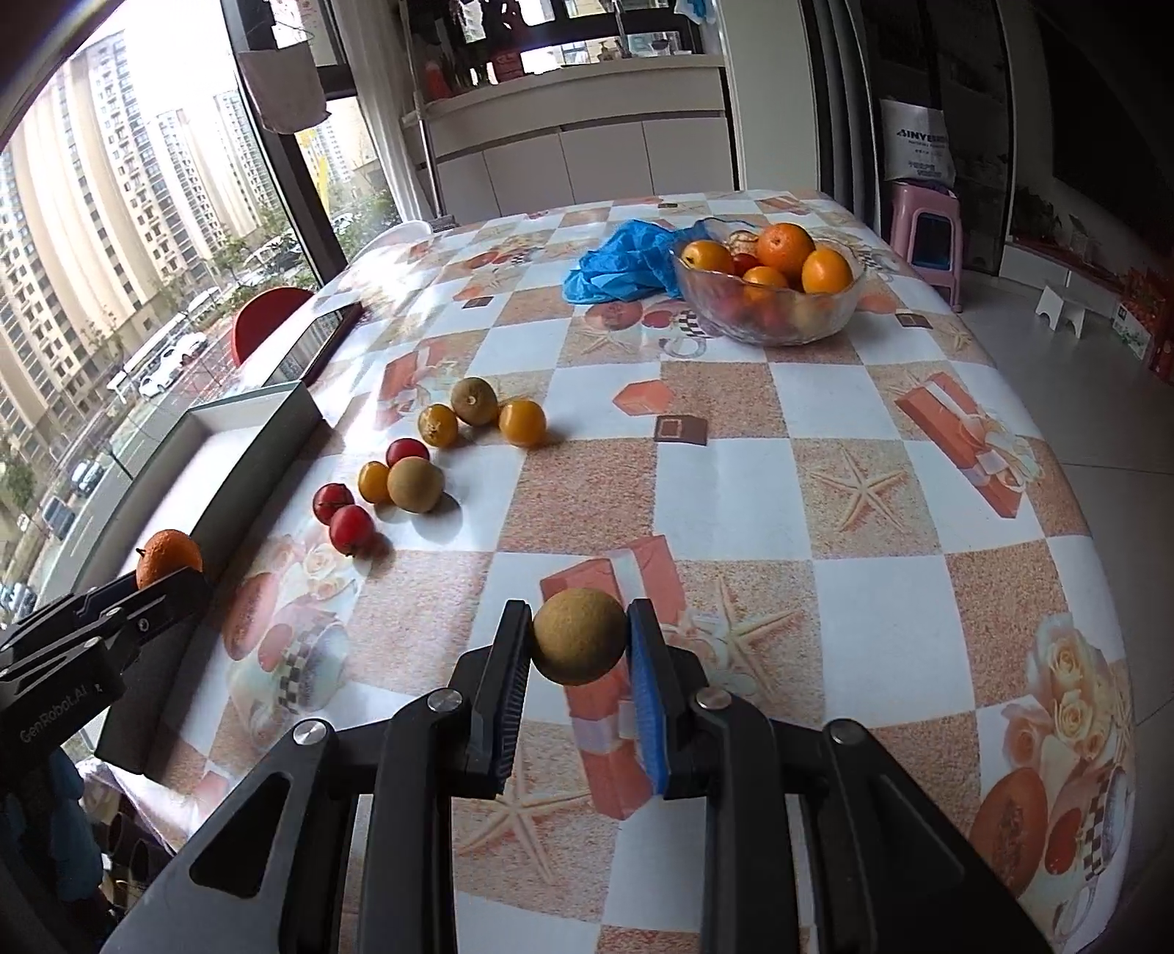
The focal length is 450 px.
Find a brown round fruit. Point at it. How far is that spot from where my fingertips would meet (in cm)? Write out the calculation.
Where the fingertips would meet: at (580, 625), depth ≈ 12.9 cm
Brown round fruit: at (475, 402), depth ≈ 23.2 cm
Forward = object depth - fingertip depth = 23.2 - 12.9 = 10.3 cm
Right of the fingertips ≈ -5.5 cm
Down from the fingertips ≈ -8.9 cm
Straight-line distance = sqrt(forward^2 + right^2 + down^2) = sqrt(10.3^2 + (-5.5)^2 + (-8.9)^2) = 14.7 cm
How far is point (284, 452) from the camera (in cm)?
26.3
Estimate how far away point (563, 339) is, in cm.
29.2
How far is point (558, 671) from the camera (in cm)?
10.6
